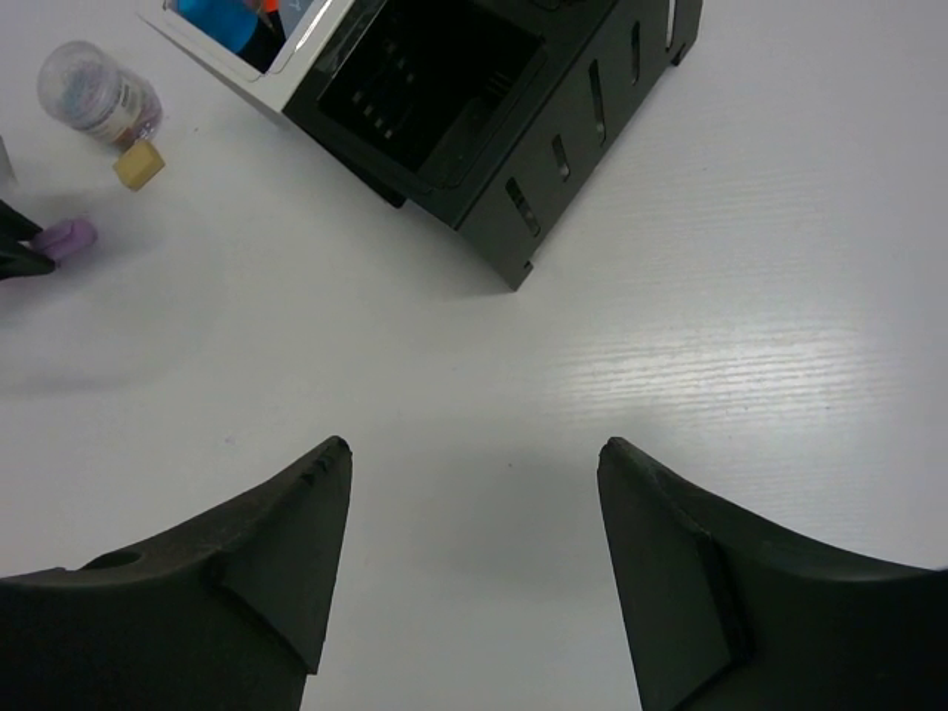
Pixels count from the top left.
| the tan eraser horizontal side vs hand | Left. |
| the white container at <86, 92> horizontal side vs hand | Left. |
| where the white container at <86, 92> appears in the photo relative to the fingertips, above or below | Above. |
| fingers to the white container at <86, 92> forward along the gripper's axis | 33 cm. |
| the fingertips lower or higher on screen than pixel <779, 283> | Lower. |
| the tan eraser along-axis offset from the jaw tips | 32 cm. |
